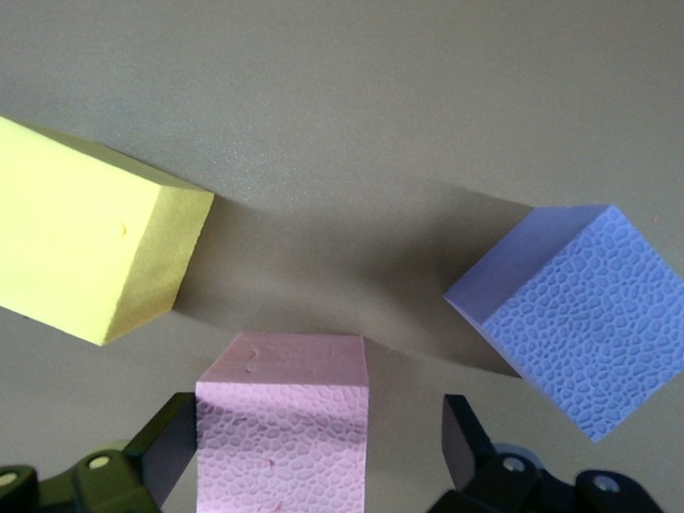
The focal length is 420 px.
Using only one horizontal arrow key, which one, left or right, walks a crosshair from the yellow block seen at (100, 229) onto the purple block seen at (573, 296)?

right

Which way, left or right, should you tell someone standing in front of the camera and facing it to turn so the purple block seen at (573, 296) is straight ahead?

left

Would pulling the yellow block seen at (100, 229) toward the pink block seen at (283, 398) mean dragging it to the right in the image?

yes

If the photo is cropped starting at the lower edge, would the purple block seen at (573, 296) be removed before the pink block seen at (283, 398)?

no

